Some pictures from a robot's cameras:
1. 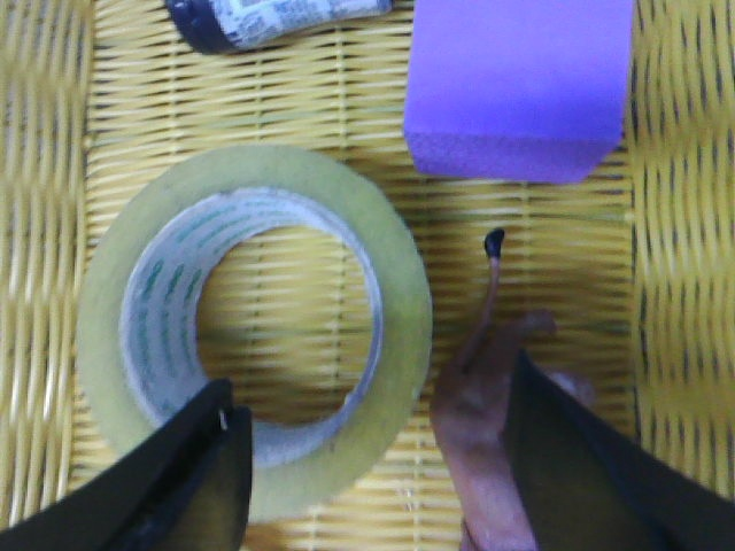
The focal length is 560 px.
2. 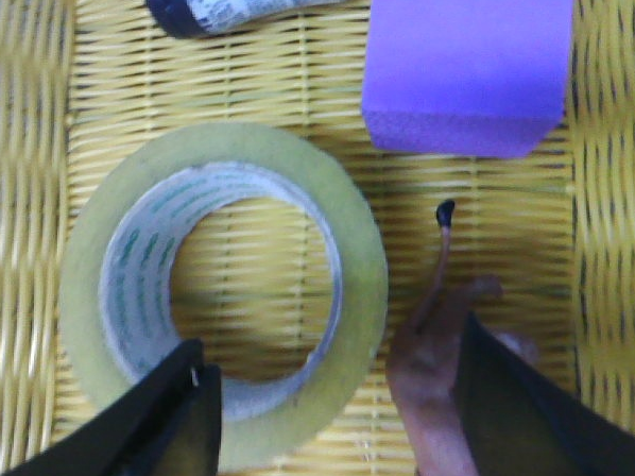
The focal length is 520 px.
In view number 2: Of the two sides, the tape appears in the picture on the left.
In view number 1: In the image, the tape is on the left.
